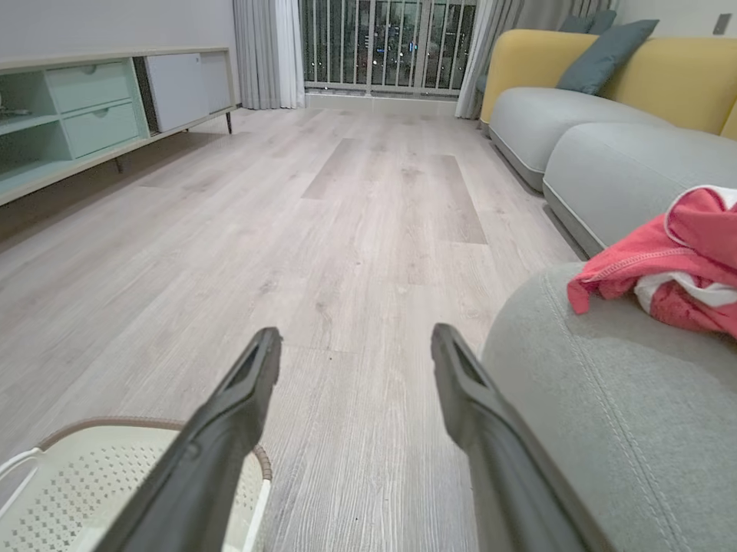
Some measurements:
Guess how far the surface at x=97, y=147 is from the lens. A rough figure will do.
Somewhere near 5 feet.
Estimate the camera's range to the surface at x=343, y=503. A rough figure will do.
The surface at x=343, y=503 sits about 2 feet away.
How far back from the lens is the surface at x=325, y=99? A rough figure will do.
13 feet.
